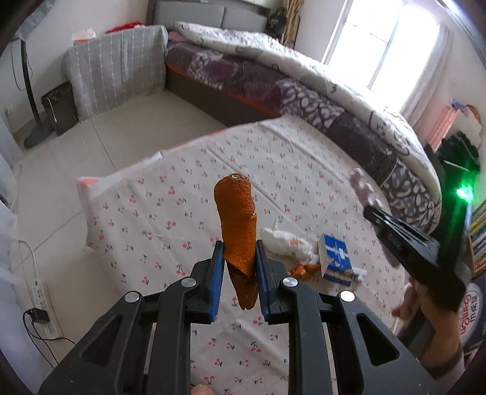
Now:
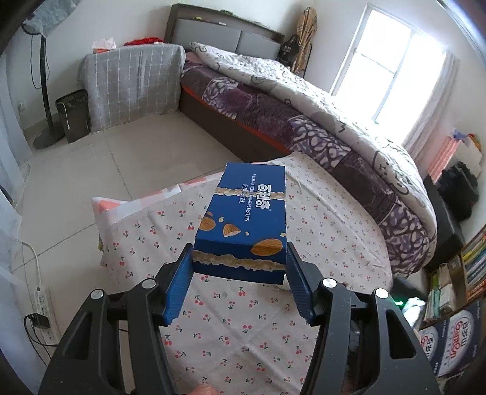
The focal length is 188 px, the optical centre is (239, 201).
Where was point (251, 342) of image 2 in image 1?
[242, 317]
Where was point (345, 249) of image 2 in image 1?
[345, 210]
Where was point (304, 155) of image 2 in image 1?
[295, 117]
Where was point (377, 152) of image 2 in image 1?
[372, 112]
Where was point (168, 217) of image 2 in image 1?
[148, 184]
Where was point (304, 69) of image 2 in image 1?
[293, 40]
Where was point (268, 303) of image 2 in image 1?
hidden
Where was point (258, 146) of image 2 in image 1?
[247, 113]
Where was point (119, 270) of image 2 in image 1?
[99, 245]
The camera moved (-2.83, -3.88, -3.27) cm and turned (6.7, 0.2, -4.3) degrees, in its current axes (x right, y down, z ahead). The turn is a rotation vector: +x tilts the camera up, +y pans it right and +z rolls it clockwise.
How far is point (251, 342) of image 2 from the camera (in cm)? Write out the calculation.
Same point in image 1: (242, 317)
Lens distortion: too large to triangulate
Estimated depth ~ 24.0 cm
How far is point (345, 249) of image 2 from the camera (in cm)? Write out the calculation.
Same point in image 1: (345, 210)
Lens distortion: too large to triangulate
Estimated depth ~ 41.5 cm
